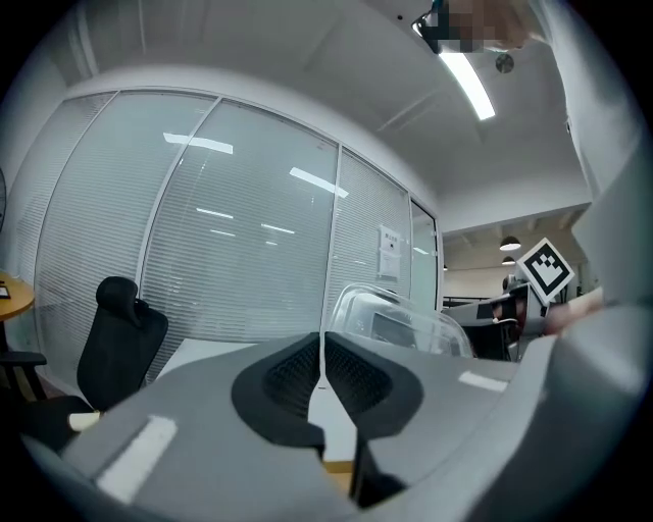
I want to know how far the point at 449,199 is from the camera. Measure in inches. 88.7 inches
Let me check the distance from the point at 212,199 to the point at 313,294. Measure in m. 0.831 metres
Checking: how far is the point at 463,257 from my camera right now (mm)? 4435 millimetres
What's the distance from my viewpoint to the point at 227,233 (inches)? 29.5 inches
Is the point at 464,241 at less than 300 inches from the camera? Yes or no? Yes
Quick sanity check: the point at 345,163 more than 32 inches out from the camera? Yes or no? Yes
